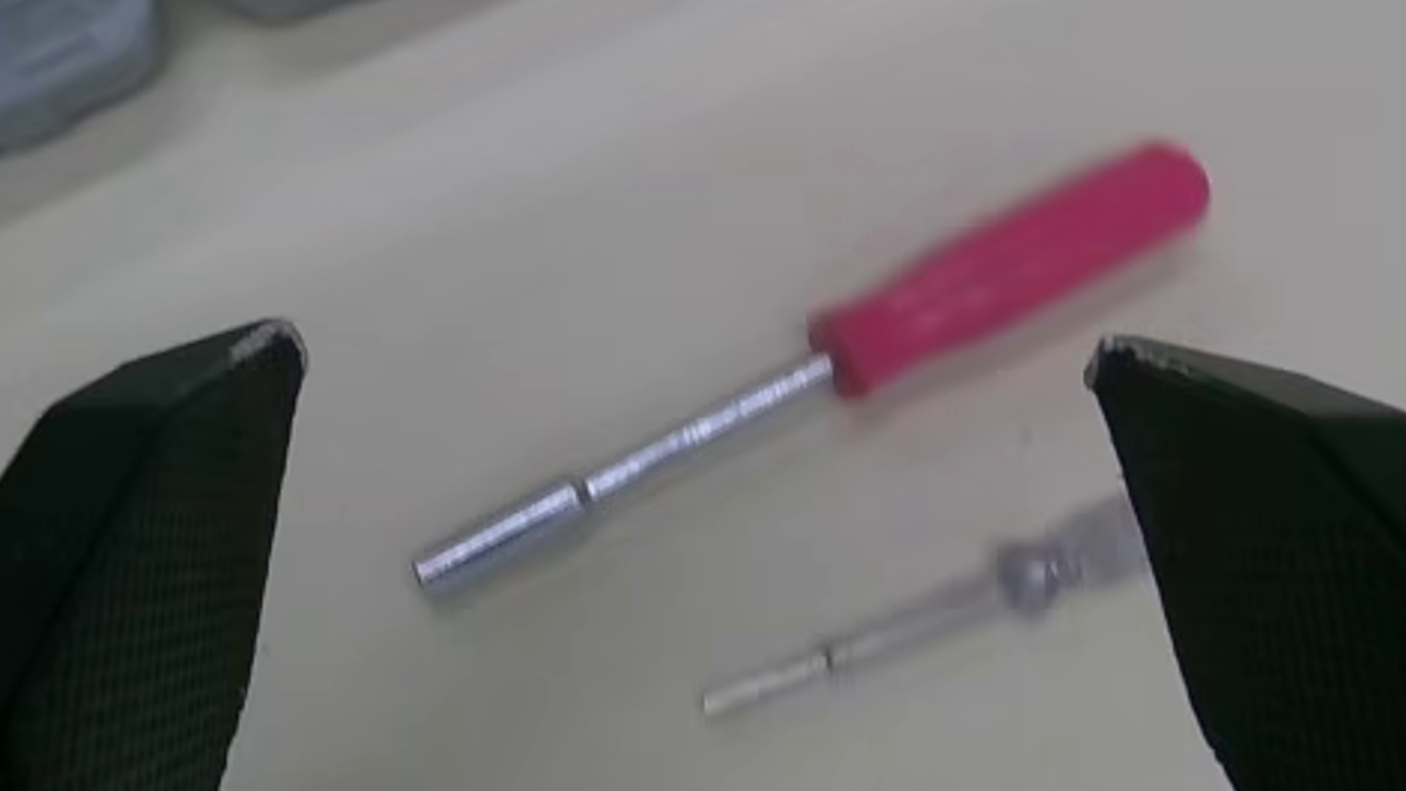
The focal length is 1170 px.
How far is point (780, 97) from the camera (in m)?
0.25
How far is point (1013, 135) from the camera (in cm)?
25.3
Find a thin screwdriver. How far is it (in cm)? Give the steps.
Position in the image: (1108, 216)
Endpoints: (417, 573), (1201, 172)
Apparent size = sqrt((1201 - 417)**2 + (573 - 172)**2) = 881 px
Physical size ~ 17.3 cm
Depth = focal length * physical size / apparent size = 1170 * 17.3 / 881 = 23.0 cm
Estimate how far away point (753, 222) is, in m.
0.24
